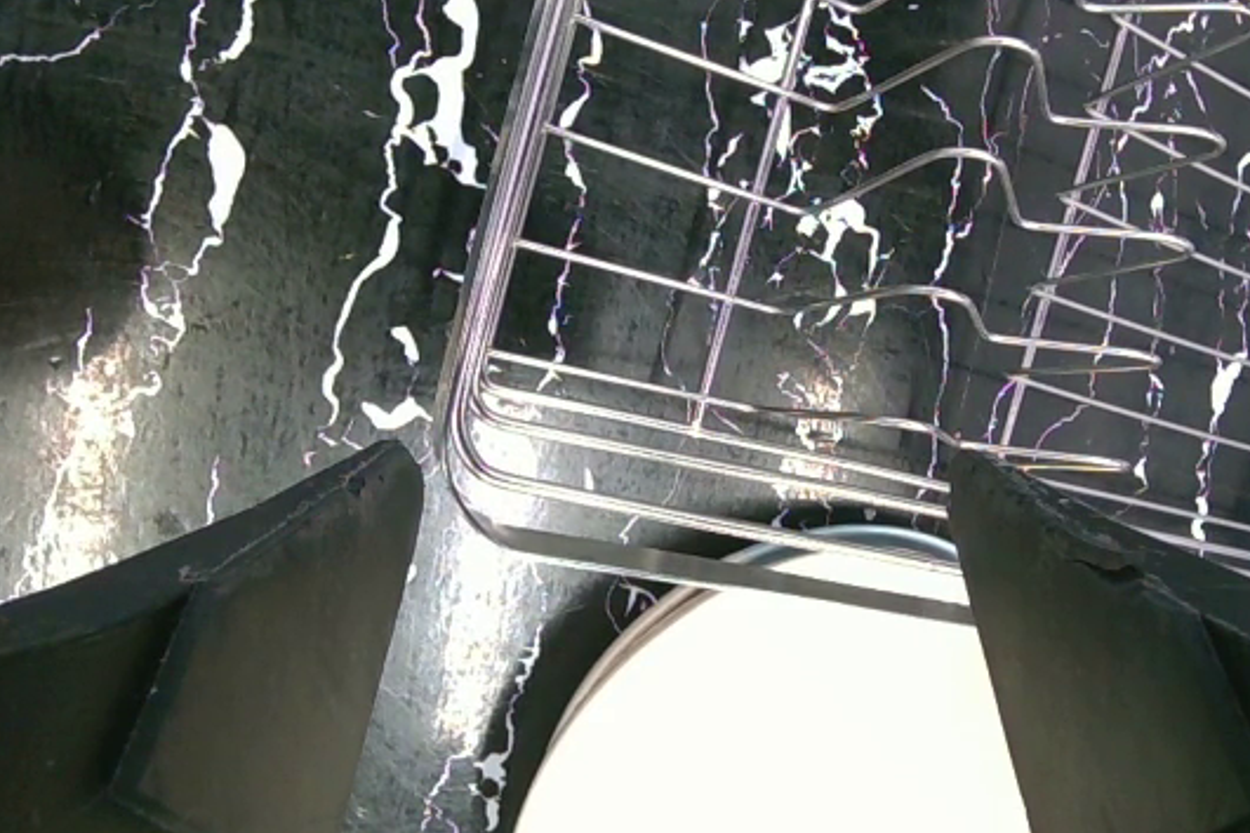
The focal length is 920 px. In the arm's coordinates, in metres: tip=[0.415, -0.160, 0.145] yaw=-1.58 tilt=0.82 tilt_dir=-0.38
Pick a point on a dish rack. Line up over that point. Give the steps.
Dish rack: at (1211, 370)
Where the gripper would land: (530, 367)
Offset right in the image ≈ 0.275 m
Offset up in the image ≈ -0.009 m
Image right, in the arm's axes = (cos(yaw), sin(yaw)) = (cos(-1.58), sin(-1.58)) = (-0.009, -1.000)
Image up, in the arm's axes = (-sin(yaw), cos(yaw)) = (1.000, -0.009)
Move = offset right × image right + offset up × image up = 0.275 × (-0.009, -1.000) + (-0.009) × (1.000, -0.009) = (-0.011, -0.275) m
New position = tip + move = (0.415, -0.160) + (-0.011, -0.275) = (0.404, -0.435) m
Distance to move = √((-0.011)² + (-0.275)²) = 0.275 m
Lined up already (within 0.02 m)? 0.275 ≥ 0.02, so no
